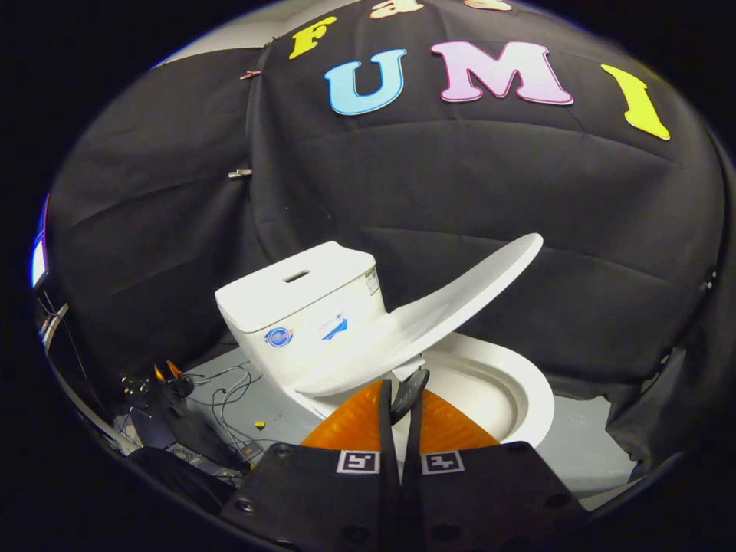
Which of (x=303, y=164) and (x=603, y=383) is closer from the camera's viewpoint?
(x=603, y=383)

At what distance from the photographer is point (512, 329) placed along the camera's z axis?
2.252 ft

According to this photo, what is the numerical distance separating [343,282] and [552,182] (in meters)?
0.573

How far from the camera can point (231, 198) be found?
3.336ft

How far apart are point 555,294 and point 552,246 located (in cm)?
15.7

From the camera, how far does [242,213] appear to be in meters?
1.088

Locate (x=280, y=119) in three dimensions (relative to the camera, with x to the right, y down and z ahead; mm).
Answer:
(-442, -831, 902)

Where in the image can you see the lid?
(441, 307)

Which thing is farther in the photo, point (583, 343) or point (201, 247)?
point (201, 247)

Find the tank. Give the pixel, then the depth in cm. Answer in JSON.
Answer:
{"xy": [303, 307], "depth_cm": 47.7}

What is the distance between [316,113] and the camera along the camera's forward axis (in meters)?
0.780

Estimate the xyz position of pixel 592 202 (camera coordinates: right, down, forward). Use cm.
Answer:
(52.4, -21.5, 39.6)

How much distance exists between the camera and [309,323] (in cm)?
49.0

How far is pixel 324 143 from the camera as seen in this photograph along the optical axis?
0.825 meters

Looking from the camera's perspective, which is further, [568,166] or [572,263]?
[572,263]

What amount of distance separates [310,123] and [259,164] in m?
0.350

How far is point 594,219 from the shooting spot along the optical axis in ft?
1.339

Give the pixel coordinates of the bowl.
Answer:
[518,391]

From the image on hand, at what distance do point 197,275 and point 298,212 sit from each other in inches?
23.36

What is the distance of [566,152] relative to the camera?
386mm
